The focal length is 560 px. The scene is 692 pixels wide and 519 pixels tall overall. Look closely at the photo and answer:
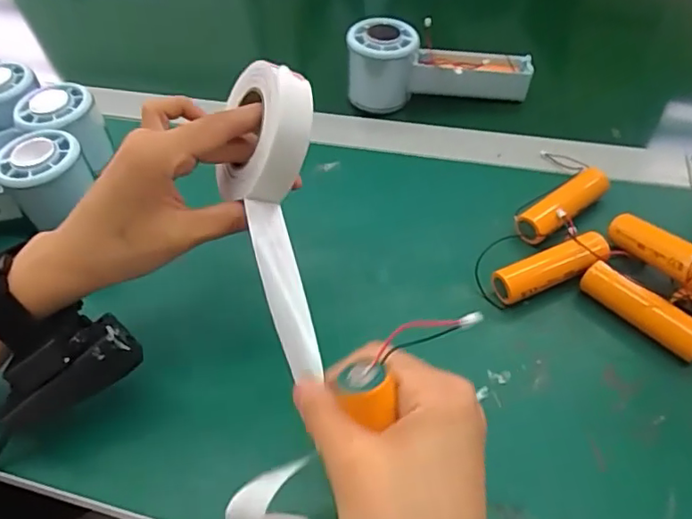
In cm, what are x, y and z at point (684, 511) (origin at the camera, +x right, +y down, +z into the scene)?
(16.1, 12.0, 26.8)

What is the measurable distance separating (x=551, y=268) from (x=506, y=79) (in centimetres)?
19.6

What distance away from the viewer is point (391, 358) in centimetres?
22.3

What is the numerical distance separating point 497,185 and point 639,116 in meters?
0.563

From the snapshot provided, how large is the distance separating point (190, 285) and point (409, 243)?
154mm

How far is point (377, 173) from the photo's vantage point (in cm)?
44.1

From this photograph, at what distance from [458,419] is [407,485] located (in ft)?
0.096

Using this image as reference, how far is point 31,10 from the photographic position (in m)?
1.101

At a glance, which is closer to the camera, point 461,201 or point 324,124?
point 461,201

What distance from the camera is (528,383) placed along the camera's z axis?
315mm

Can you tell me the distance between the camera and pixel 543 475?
0.922 feet

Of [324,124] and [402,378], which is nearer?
[402,378]

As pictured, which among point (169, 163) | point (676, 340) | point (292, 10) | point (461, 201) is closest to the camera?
point (169, 163)

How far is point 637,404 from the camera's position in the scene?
0.302m

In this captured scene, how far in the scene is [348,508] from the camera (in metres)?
0.195

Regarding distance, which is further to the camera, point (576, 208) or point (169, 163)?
point (576, 208)

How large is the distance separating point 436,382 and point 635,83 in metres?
0.788

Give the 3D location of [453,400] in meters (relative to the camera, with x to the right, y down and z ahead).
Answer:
(0.039, 0.051, 0.204)

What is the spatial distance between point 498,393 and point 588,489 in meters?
0.062

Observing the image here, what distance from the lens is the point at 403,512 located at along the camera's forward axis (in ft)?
0.622

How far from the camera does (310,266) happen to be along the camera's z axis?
1.318 feet

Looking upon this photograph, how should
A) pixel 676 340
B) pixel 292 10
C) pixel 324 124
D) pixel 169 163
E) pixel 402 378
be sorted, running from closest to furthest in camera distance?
pixel 402 378, pixel 169 163, pixel 676 340, pixel 324 124, pixel 292 10

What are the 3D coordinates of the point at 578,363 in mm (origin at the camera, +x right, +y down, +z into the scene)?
(133, 59, 322)
